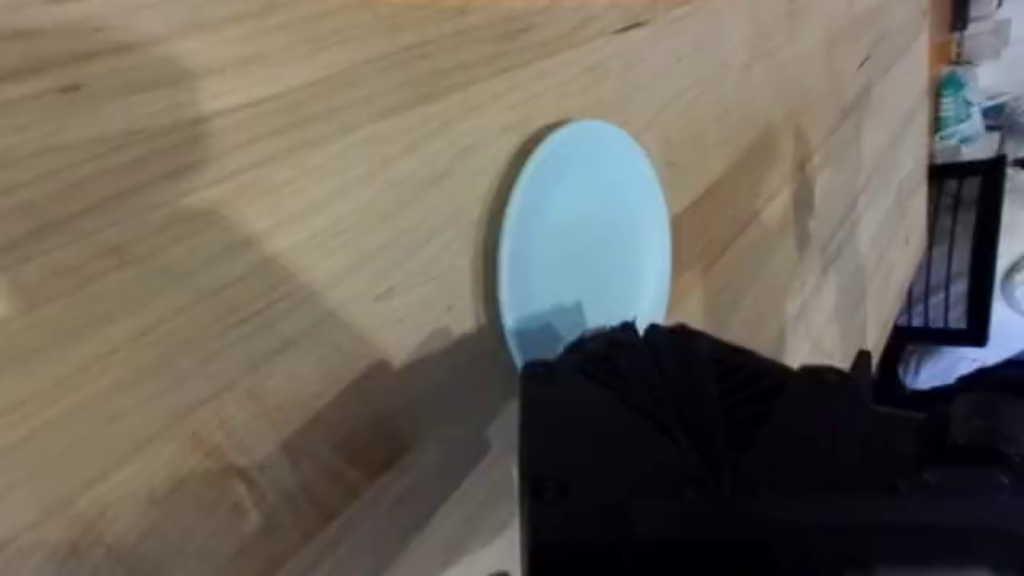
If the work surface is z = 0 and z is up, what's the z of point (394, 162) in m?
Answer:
About 0.000 m
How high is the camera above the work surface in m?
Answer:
About 0.138 m
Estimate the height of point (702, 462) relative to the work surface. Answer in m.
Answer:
About 0.094 m
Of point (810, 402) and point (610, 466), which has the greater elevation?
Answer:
Point (810, 402)
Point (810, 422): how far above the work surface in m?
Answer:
About 0.105 m
